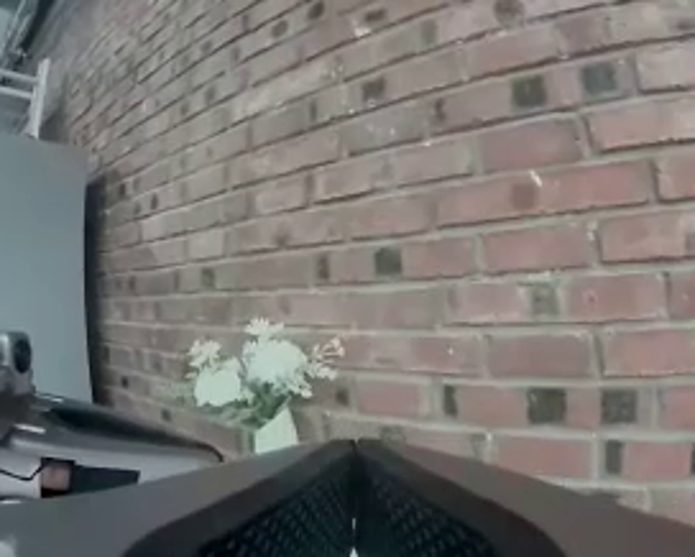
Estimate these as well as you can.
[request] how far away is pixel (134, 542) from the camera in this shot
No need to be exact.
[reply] I'd say 5 centimetres.
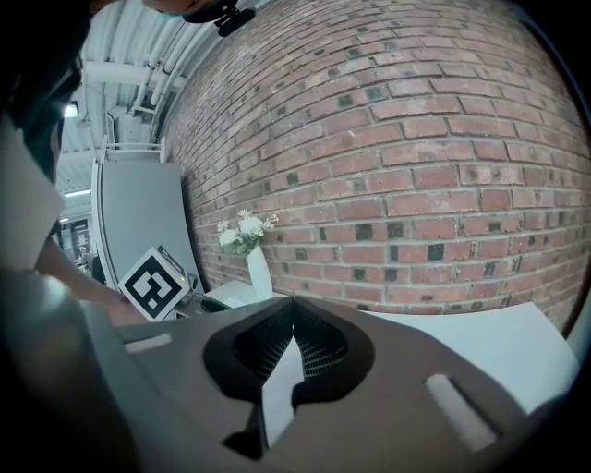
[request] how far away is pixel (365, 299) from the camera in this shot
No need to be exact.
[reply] I'd say 36 centimetres.
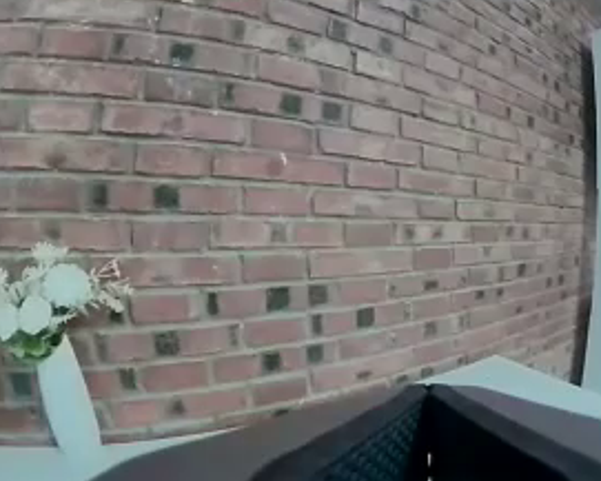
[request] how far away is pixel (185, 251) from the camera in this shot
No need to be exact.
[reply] I'd say 57 centimetres.
